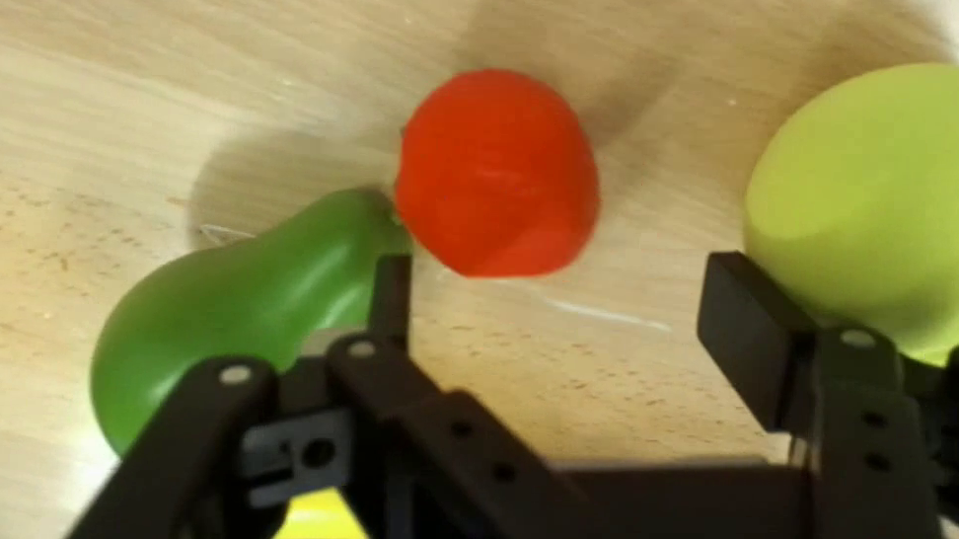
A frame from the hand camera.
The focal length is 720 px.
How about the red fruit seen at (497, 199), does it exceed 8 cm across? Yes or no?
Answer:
No.
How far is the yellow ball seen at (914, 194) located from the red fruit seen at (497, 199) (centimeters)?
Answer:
8 cm.
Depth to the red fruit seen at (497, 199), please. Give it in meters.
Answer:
0.15 m.
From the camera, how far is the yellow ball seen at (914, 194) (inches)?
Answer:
5 in.
